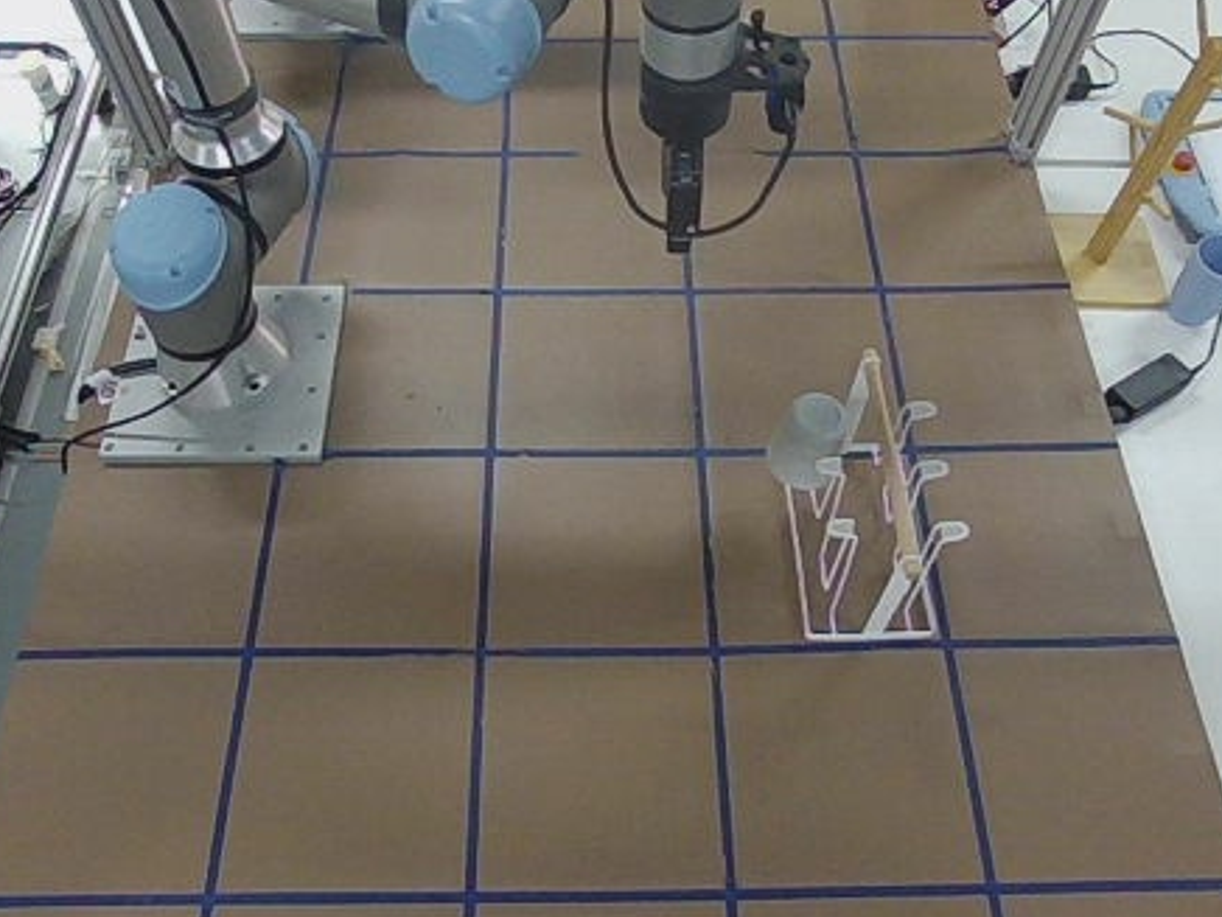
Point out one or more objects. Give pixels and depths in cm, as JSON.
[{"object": "white wire cup rack", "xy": [864, 548], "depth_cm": 111.3}, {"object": "wooden mug tree stand", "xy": [1116, 256], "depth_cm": 140.0}, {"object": "black power adapter", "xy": [1167, 374], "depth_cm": 129.6}]
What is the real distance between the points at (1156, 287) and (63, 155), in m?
2.243
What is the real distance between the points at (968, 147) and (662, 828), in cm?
101.0
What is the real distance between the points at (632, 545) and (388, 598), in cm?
26.6
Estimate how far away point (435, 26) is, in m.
0.639
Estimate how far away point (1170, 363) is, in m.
1.303
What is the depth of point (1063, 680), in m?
1.038
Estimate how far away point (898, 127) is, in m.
1.441
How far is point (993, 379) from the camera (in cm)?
122.4
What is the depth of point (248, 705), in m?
1.035
